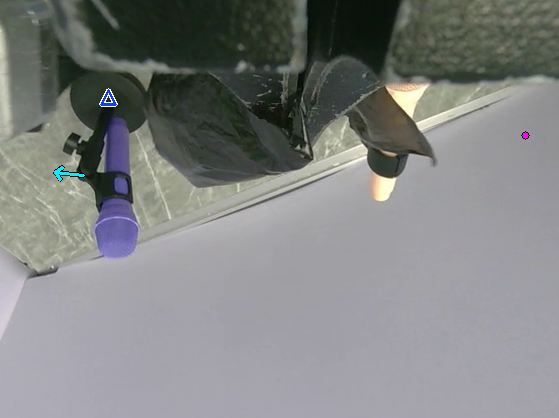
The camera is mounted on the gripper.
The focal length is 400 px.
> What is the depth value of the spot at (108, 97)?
Relative to the camera, the spot at (108, 97) sits at a depth of 0.588 m.
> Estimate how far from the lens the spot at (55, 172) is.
The distance from the camera to the spot at (55, 172) is 0.680 m.
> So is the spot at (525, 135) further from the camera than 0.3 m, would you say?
Yep.
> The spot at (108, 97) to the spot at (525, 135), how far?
The vector from the spot at (108, 97) to the spot at (525, 135) has a length of 0.682 m.
